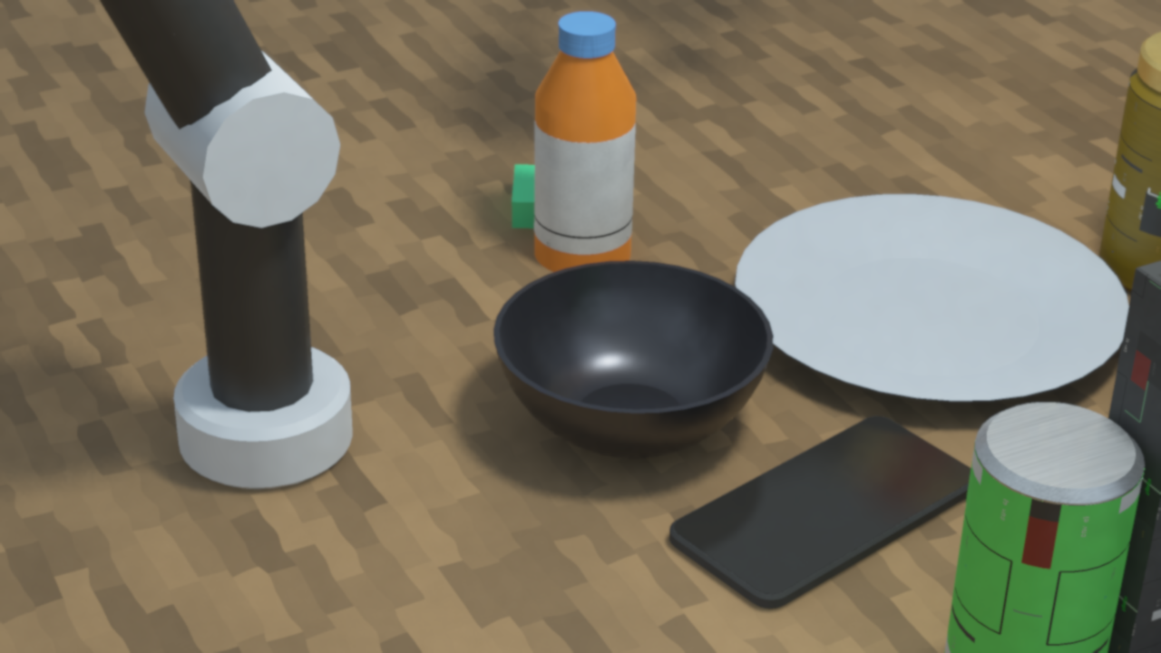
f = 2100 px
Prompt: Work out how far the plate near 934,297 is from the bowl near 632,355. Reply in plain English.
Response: The plate near 934,297 and the bowl near 632,355 are 18.1 cm apart.

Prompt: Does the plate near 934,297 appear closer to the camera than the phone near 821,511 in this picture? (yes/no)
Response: No.

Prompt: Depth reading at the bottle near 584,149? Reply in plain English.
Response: The range from the camera to the bottle near 584,149 is 112.0 cm.

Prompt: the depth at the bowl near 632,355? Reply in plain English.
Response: The bowl near 632,355 has a depth from the camera of 107.9 cm.

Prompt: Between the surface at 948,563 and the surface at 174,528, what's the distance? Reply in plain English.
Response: A string stretched from the surface at 948,563 to the surface at 174,528 would measure 35.6 cm.

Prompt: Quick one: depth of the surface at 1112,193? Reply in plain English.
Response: In this image, the depth of the surface at 1112,193 is roughly 115.0 cm.

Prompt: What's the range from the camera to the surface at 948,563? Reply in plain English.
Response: The camera sees the surface at 948,563 at a depth of 95.8 cm.

